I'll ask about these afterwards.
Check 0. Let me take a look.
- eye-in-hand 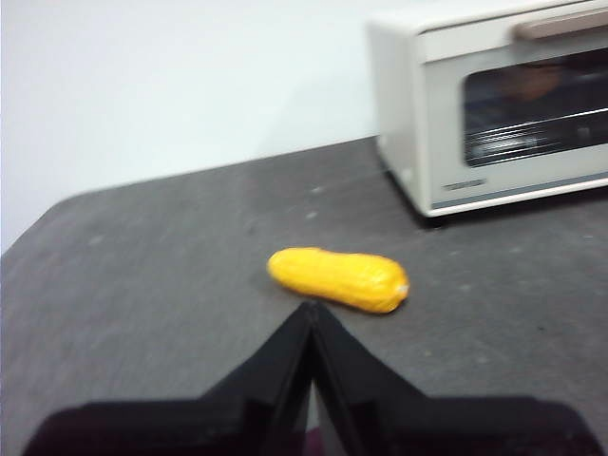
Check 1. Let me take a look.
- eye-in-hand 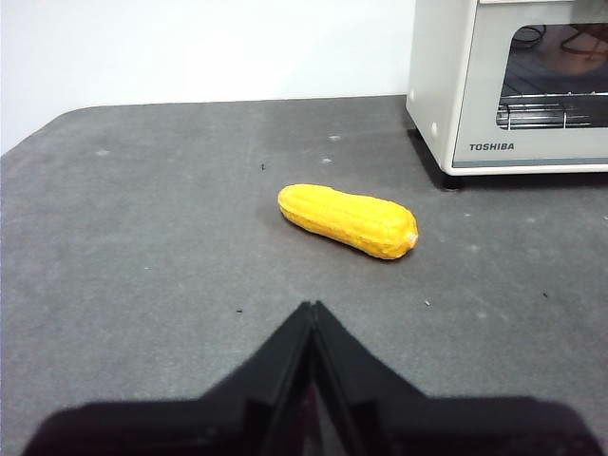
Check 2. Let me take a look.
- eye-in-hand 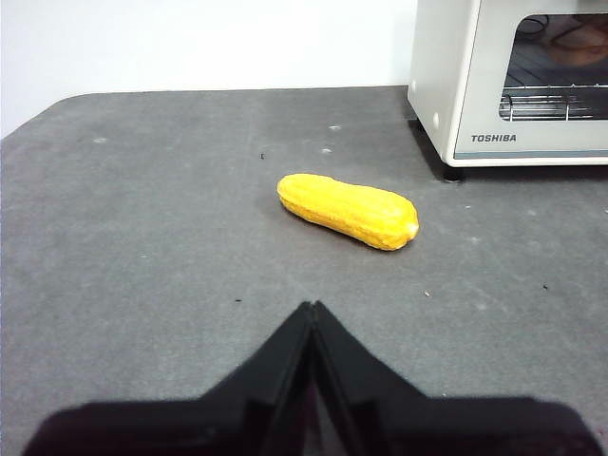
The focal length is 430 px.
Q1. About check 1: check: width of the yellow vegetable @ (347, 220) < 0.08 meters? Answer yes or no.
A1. Yes

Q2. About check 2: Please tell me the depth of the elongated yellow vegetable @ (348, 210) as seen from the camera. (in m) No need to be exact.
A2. 0.34

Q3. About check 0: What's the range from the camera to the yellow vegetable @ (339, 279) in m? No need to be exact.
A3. 0.35

